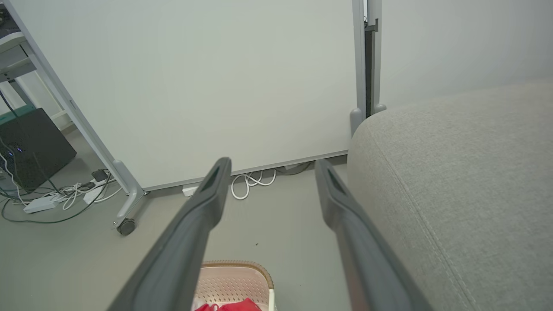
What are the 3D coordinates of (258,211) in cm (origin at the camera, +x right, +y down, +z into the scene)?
(-5.7, 20.8, 75.6)

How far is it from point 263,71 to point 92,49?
52.6 cm

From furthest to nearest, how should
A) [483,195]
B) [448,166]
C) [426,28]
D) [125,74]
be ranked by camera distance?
[125,74] > [426,28] > [448,166] > [483,195]

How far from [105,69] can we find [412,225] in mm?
881

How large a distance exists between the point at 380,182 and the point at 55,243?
4.237ft

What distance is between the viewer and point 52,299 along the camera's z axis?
2.079 feet

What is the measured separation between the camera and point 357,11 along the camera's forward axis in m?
0.562

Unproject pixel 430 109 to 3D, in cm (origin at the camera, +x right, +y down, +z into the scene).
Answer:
(28.8, -8.2, 38.1)

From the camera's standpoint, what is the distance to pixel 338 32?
1.935ft

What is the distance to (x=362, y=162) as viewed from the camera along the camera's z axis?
1.297 feet

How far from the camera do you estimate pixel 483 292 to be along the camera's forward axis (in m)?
0.159

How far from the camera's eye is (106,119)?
74.6 cm

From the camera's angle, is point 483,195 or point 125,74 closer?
point 483,195

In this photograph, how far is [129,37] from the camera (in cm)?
60.0

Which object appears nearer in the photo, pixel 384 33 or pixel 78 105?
pixel 384 33

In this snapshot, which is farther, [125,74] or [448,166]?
[125,74]

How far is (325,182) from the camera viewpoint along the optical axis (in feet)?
0.280

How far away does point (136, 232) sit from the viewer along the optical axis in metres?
0.811

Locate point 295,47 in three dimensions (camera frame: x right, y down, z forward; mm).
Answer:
(61, -312, 613)

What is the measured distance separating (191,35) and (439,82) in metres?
0.779

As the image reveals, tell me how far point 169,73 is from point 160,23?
13.9 centimetres

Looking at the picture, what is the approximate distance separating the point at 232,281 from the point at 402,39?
2.571 ft

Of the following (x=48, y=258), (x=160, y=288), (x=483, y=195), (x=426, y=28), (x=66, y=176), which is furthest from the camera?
(x=66, y=176)
